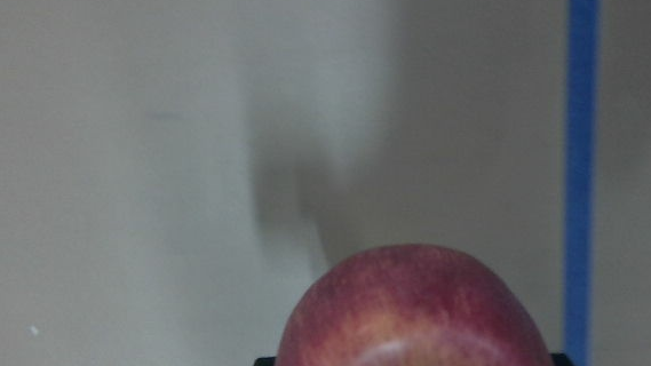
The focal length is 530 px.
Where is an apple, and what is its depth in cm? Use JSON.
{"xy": [412, 356], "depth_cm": 10.8}
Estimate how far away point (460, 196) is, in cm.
19.4
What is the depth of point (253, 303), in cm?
20.9
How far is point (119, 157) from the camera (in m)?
0.20
